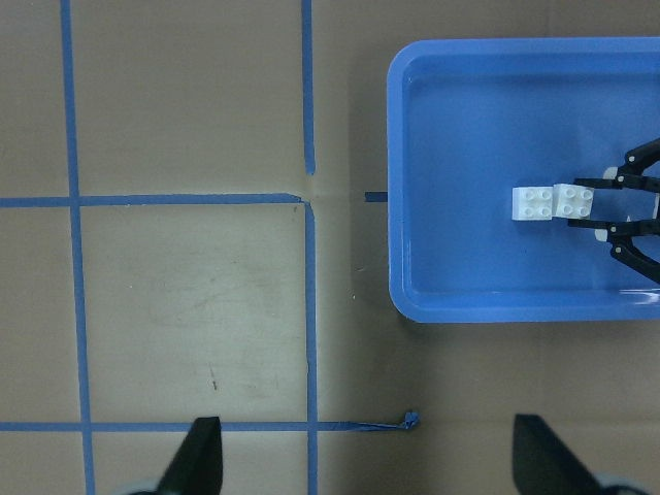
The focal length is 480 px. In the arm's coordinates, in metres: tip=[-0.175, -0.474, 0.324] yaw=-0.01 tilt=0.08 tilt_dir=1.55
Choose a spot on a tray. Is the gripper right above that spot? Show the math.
Tray: pixel (464, 154)
Where the gripper would land: (347, 293)
Offset right in the picture ≈ 0.121 m
Offset up in the picture ≈ 0.138 m
Picture right, in the arm's axes = (cos(yaw), sin(yaw)) = (cos(-0.01), sin(-0.01)) = (1.000, -0.010)
Picture up, in the arm's axes = (-sin(yaw), cos(yaw)) = (0.010, 1.000)
Move = offset right × picture right + offset up × picture up = 0.121 × (1.000, -0.010) + 0.138 × (0.010, 1.000) = (0.122, 0.137) m
Goal = tip + move = (-0.175, -0.474) + (0.122, 0.137) = (-0.053, -0.337) m
Distance to move = √(0.122² + 0.137²) = 0.183 m
Lined up (within 0.02 m)? 0.183 ≥ 0.02, so no
